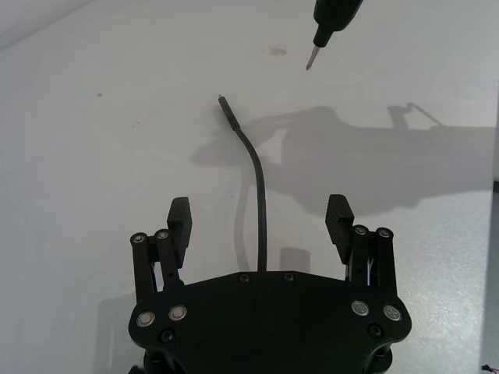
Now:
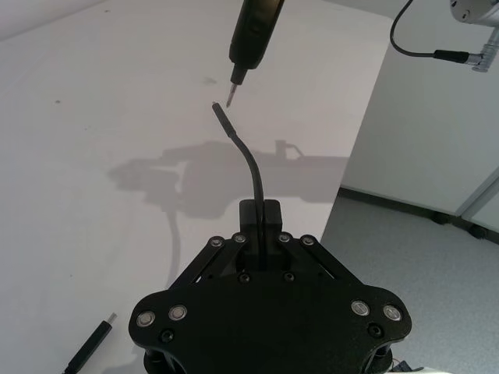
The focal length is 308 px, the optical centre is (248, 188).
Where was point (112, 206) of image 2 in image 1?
hidden
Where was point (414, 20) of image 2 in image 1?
out of view
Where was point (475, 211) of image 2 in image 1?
out of view
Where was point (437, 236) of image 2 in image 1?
out of view
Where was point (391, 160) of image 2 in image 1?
hidden
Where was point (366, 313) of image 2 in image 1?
on the gripper
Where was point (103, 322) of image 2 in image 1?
out of view
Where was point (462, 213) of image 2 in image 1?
out of view
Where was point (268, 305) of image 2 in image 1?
on the gripper
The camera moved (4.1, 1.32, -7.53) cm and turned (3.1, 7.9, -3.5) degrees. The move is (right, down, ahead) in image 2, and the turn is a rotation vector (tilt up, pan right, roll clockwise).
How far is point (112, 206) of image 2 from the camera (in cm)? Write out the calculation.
In image 1: hidden, so can't triangulate
Depth by eye ≈ 27.7 cm
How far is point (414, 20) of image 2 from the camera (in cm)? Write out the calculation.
In image 1: out of view, so can't triangulate
Depth by eye ≈ 76.2 cm
